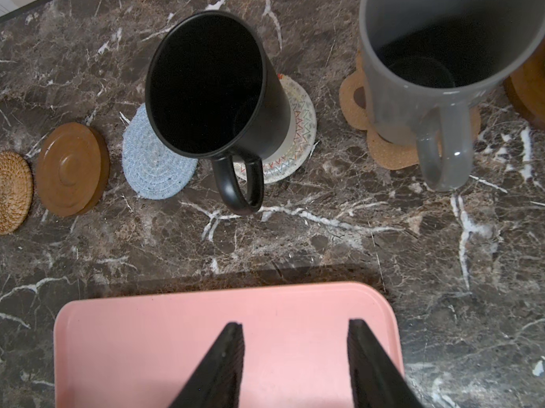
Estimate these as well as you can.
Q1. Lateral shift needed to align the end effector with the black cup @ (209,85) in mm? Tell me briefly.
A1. About 69 millimetres to the left.

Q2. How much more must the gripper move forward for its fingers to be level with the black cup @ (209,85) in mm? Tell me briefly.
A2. Still 170 millimetres.

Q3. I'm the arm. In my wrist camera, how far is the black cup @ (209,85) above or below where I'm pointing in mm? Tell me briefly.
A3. Move 57 millimetres up.

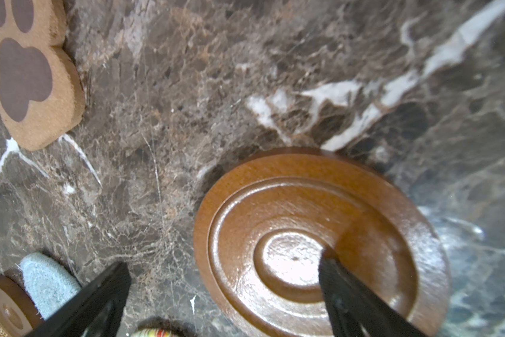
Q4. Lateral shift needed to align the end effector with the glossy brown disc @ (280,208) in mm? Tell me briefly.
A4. About 26 millimetres to the right.

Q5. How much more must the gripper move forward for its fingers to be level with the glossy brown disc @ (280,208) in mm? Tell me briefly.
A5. Still 10 millimetres.

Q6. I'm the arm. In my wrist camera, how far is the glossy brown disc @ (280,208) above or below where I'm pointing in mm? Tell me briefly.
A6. Move 27 millimetres up.

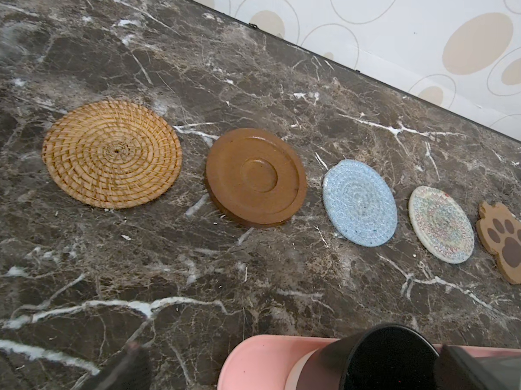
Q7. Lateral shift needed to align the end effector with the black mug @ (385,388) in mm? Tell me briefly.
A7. About 70 millimetres to the right.

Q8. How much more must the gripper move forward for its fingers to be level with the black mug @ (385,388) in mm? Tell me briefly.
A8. Still 74 millimetres.

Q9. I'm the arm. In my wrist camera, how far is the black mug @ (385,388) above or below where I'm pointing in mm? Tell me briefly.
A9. Move 130 millimetres down.

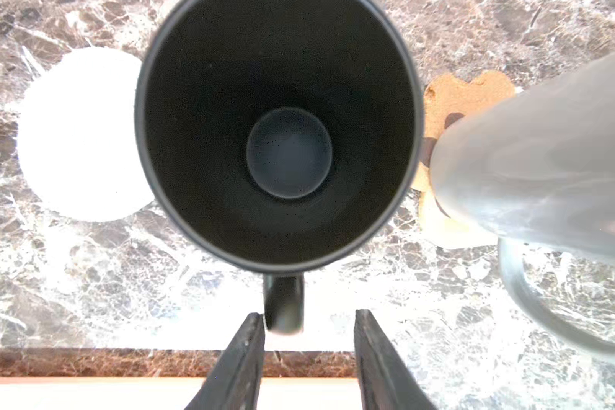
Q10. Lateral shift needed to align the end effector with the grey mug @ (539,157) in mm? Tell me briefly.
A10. About 92 millimetres to the right.

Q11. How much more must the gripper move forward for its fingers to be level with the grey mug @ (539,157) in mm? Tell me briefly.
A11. Still 32 millimetres.

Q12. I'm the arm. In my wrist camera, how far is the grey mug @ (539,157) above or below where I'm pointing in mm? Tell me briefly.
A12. Move 49 millimetres up.

